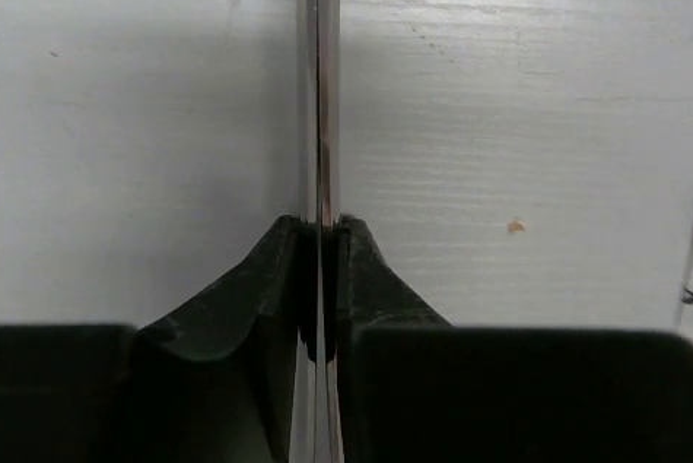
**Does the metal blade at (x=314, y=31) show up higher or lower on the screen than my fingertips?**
Higher.

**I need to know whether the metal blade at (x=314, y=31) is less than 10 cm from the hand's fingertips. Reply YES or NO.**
YES.

